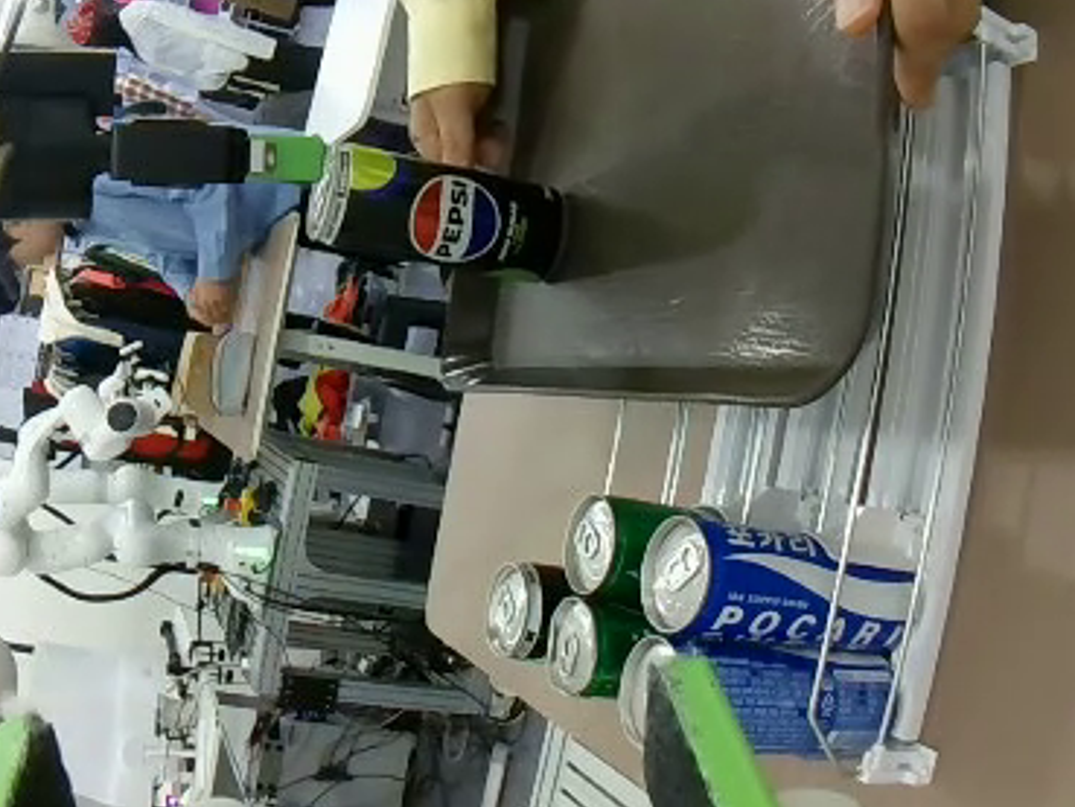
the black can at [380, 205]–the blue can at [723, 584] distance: 10.1 inches
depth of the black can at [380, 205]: 21.3 inches
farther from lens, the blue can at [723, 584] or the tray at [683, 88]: the tray
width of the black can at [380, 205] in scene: 2.0 inches
